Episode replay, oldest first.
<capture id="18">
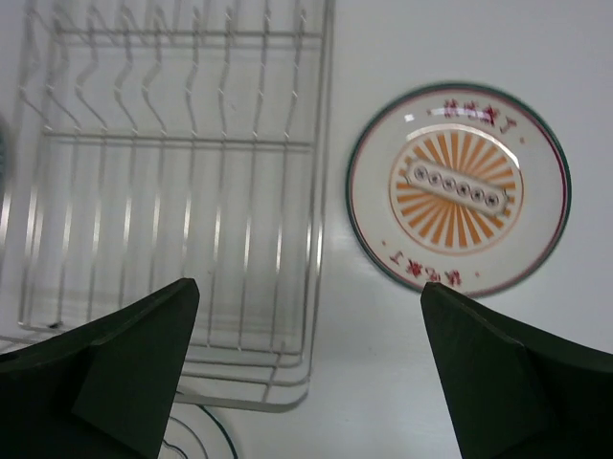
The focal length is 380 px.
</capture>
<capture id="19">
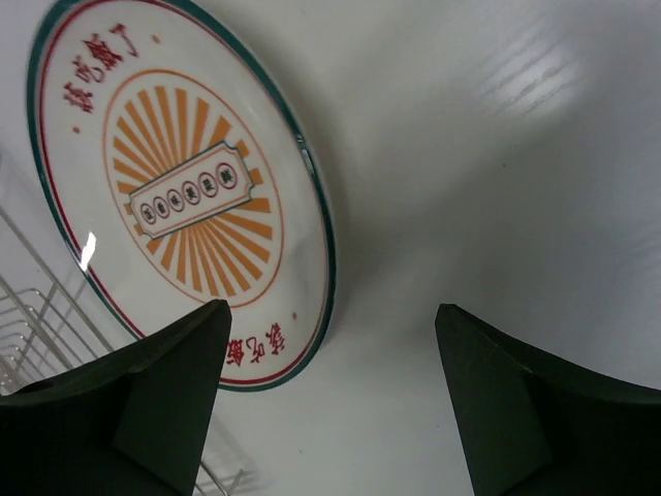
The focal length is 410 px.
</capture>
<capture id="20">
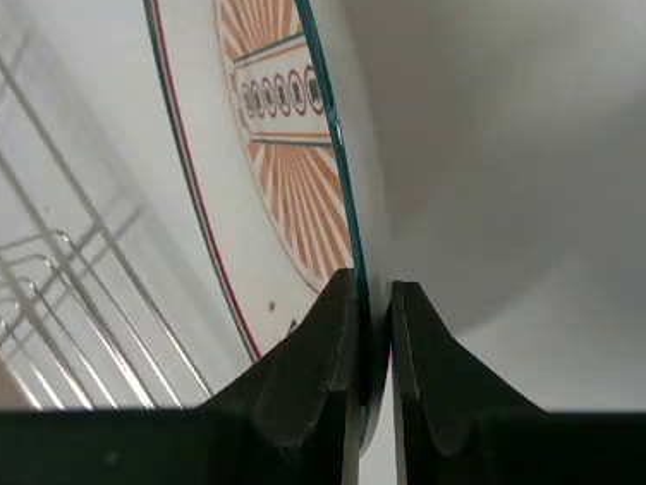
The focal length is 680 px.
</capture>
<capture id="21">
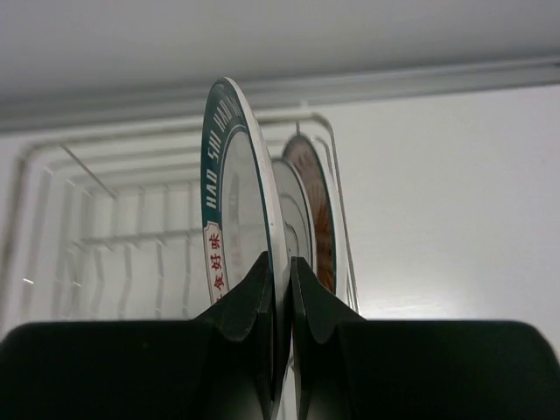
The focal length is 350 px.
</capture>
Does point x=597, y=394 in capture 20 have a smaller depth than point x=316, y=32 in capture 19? No.
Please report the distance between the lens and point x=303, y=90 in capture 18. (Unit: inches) 14.8 inches.
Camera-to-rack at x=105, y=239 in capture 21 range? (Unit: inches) 17.4 inches.
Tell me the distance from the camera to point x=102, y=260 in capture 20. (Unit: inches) 15.2 inches.
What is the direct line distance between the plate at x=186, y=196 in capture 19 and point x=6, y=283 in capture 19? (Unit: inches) 11.8 inches.
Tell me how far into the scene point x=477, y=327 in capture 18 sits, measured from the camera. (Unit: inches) 3.9 inches.
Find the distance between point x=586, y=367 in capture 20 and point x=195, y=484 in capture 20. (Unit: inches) 8.0 inches.
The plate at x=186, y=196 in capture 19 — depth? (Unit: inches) 8.2 inches.
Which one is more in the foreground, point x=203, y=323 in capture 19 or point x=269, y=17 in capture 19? Point x=203, y=323 in capture 19.
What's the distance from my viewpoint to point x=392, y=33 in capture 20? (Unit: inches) 8.5 inches.
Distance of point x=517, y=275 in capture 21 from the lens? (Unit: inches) 15.3 inches.
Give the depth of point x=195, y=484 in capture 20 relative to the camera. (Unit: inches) 1.5 inches.
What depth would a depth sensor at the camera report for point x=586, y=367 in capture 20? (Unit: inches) 8.6 inches.
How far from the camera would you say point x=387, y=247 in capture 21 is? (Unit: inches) 16.2 inches.
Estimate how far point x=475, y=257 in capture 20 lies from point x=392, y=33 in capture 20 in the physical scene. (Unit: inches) 3.1 inches.
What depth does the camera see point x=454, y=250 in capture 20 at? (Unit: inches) 9.2 inches.
